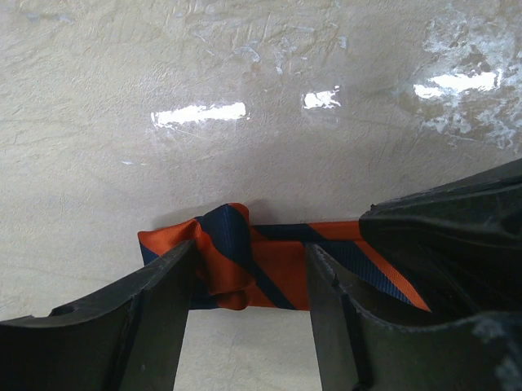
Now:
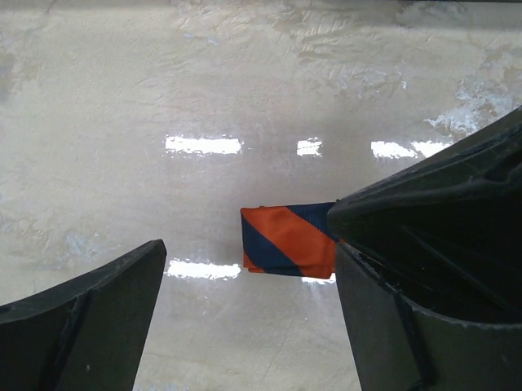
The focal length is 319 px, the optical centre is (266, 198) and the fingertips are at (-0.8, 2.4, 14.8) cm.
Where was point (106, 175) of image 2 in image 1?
out of view
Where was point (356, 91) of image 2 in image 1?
[273, 63]
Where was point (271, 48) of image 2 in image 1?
[145, 16]
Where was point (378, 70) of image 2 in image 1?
[302, 25]
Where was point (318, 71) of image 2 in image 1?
[216, 40]
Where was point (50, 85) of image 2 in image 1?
out of view
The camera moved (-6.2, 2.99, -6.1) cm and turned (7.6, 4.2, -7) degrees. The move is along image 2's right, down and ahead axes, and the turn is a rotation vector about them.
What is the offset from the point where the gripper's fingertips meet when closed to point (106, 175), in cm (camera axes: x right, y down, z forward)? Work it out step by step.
Same point in image 1: out of view, so can't triangulate
Depth ≈ 22.7 cm
Right of the camera = (x - centre x) · depth / focal length = (106 - 266) · 22.7 / 319 = -11.4 cm
Down from the camera = (y - centre y) · depth / focal length = (175 - 198) · 22.7 / 319 = -1.6 cm
From the fingertips = (right, down, depth) - fingertips = (-11.4, -1.6, 22.7) - (-0.8, 2.4, 14.8) = (-10.6, -4.0, 7.9) cm
Between the fingers? no
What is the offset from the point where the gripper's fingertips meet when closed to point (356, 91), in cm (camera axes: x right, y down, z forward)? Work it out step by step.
Same point in image 1: (273, 63)
Lens distortion: small
Corrected for the turn = (273, 63) rotated by (-7.6, -4.2, 7) degrees = (263, 111)
Parallax in x = 263 - 356 = -93 px
Pixels from centre = 263 - 266 = -3 px
Depth = (focal length · move right - pixels from centre · move ahead) / parallax = (319 · (-6.2) - (-3) · (-6.1)) / (-93) = (-1977.8 - 18.3) / (-93) = -1996.1 / (-93) = 21.5 cm
Right of the camera = (x - centre x) · depth / focal length = (356 - 266) · 21.5 / 319 = 6.1 cm
Down from the camera = (y - centre y) · depth / focal length = (91 - 198) · 21.5 / 319 = -7.2 cm
From the fingertips = (right, down, depth) - fingertips = (6.1, -7.2, 21.5) - (-0.8, 2.4, 14.8) = (6.9, -9.6, 6.7) cm
Between the fingers? no
